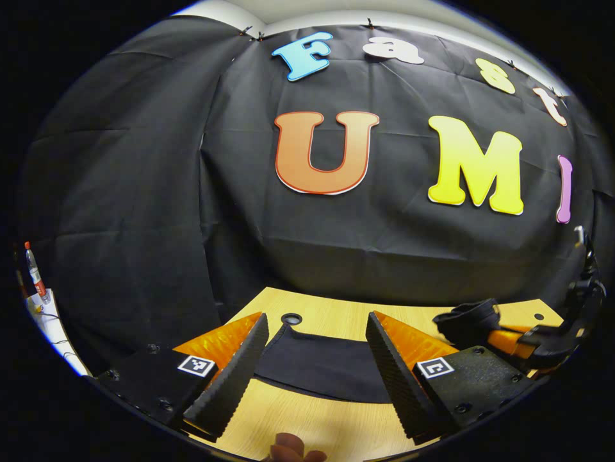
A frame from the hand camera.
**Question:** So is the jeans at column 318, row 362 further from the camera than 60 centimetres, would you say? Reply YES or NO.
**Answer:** NO

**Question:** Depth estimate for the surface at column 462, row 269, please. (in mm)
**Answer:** 486 millimetres

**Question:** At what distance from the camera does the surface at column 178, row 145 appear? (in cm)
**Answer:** 46.6 centimetres

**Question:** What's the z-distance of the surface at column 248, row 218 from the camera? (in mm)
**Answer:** 603 millimetres

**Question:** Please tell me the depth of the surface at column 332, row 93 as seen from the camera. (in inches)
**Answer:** 18.5 inches

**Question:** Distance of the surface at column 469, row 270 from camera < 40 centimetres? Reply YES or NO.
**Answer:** NO

